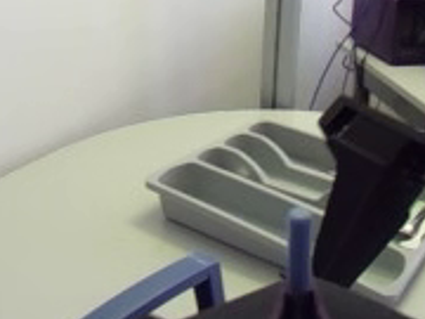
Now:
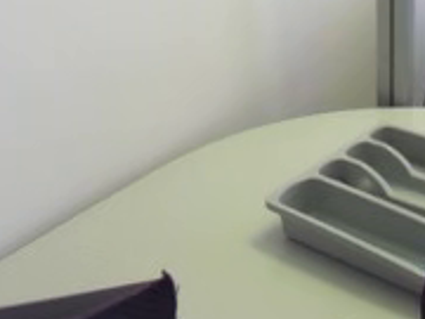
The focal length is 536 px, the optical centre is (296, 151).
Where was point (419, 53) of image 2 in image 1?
[304, 58]
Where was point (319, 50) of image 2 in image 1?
[208, 51]
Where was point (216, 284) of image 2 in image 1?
[96, 258]
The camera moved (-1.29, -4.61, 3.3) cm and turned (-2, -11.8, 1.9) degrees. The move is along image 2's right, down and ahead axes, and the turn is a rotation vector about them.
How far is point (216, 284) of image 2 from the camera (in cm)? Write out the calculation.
Same point in image 1: (96, 258)
Lens distortion: too large to triangulate
Depth ≈ 63.1 cm
